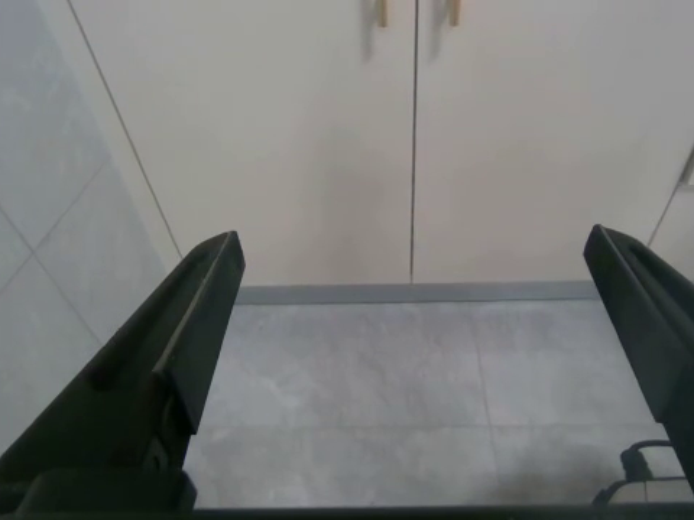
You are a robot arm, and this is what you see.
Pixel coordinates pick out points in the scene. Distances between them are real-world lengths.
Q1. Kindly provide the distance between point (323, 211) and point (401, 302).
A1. 12.6 inches

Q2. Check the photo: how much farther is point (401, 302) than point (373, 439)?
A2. 7.7 inches

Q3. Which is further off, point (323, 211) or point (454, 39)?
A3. point (323, 211)

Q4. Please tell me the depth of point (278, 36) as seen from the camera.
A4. 22.7 inches

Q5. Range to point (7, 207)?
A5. 20.8 inches

